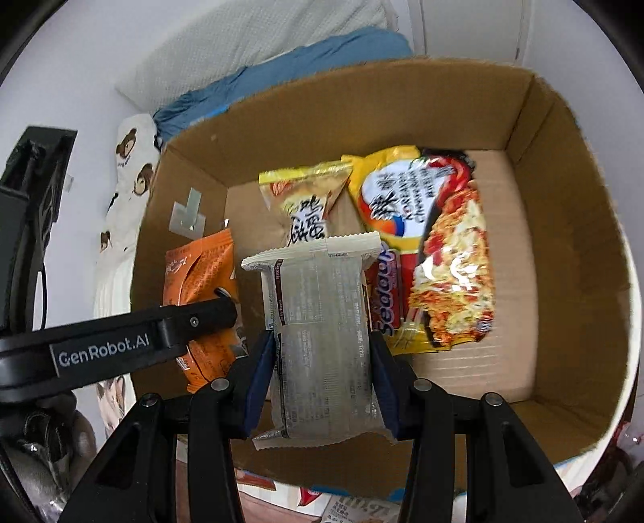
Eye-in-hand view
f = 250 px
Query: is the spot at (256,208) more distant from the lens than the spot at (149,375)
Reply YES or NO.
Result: YES
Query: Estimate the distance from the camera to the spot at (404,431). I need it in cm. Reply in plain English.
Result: The camera is 6.4 cm from the spot at (404,431).
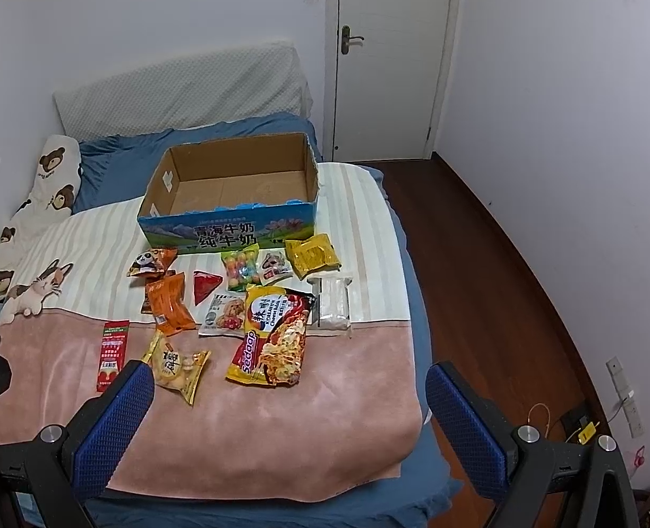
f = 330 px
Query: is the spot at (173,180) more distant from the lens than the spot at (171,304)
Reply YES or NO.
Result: YES
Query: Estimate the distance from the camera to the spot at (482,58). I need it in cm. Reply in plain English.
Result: The camera is 155.8 cm from the spot at (482,58).
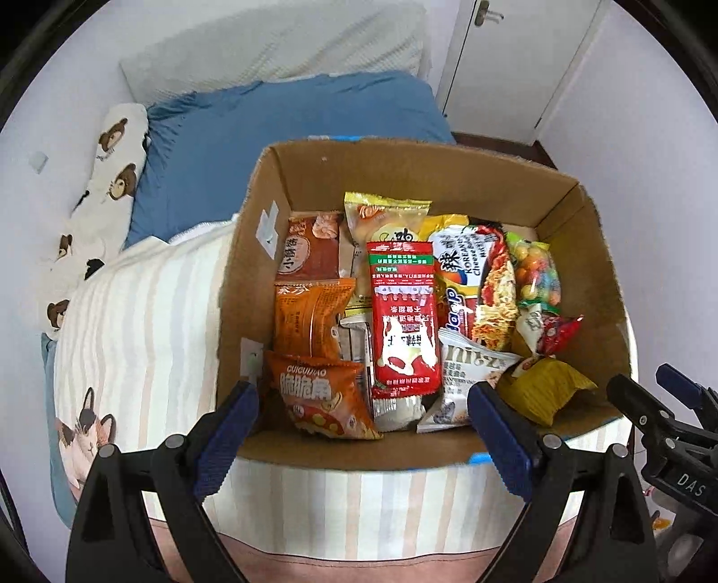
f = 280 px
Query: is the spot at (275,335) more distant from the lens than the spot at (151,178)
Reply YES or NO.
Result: NO
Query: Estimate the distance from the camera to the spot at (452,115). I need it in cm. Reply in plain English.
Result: The camera is 140.9 cm from the spot at (452,115).
